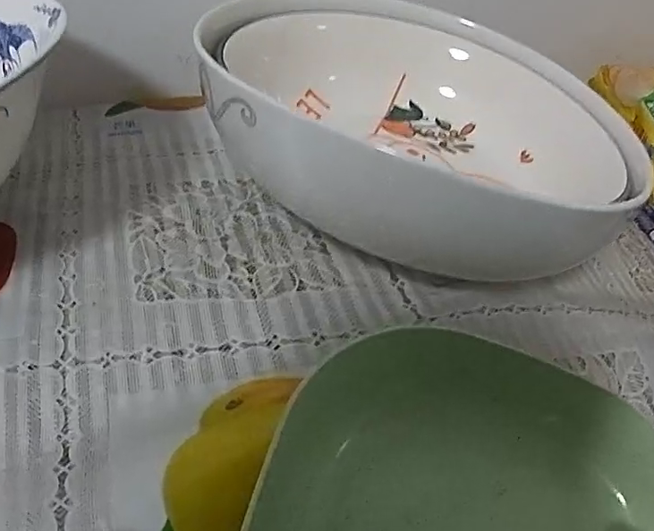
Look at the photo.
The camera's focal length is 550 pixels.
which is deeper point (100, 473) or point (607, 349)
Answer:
Farther: point (607, 349)
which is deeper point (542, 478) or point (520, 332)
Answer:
Farther: point (520, 332)
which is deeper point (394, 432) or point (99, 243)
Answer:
Farther: point (99, 243)
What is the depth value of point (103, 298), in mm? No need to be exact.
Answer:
It's 177 mm away.
